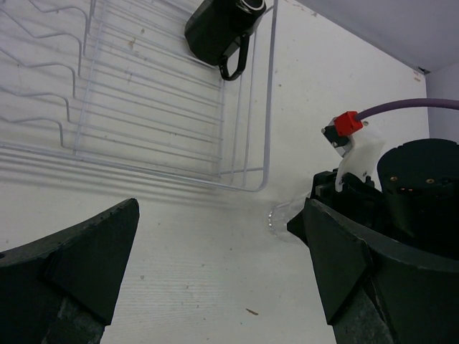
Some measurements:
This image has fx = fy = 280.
Tool tip moves 100mm along its heading. Still short of the dish rack at (105, 89) afterwards? Reply YES or NO.
YES
Compute the lateral displacement of the dish rack at (105, 89) from the center of the fingertips.
163mm left
How far away is the black mug at (220, 28) from the hand's fingertips?
approx. 319mm
